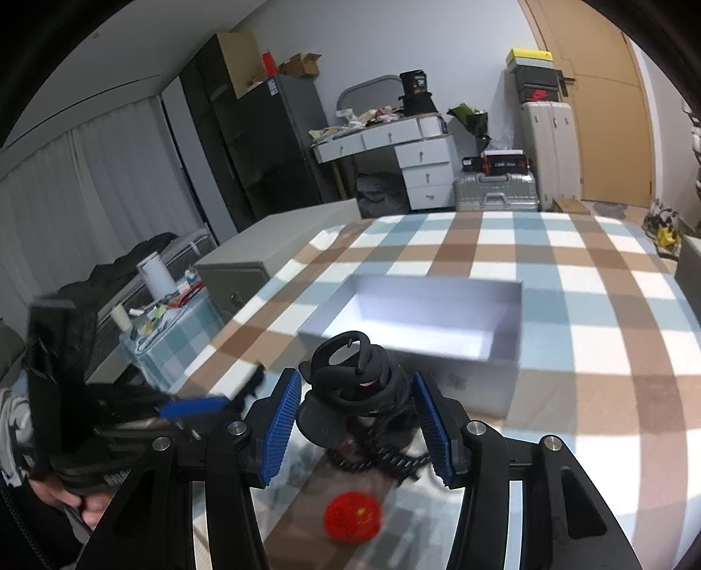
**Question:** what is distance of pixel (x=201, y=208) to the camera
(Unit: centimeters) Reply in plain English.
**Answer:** The camera sees pixel (x=201, y=208) at a depth of 271.6 centimeters.

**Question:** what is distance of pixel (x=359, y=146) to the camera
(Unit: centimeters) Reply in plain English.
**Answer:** The camera sees pixel (x=359, y=146) at a depth of 159.7 centimeters.

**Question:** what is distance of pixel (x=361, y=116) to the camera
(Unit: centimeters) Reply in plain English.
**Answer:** The camera sees pixel (x=361, y=116) at a depth of 155.7 centimeters.

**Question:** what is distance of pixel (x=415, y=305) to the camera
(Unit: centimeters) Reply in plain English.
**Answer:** The camera sees pixel (x=415, y=305) at a depth of 27.5 centimeters.

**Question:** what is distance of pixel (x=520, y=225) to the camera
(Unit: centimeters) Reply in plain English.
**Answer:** The camera sees pixel (x=520, y=225) at a depth of 41.9 centimeters.

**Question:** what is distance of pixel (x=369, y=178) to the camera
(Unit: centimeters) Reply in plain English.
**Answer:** The camera sees pixel (x=369, y=178) at a depth of 195.5 centimeters.

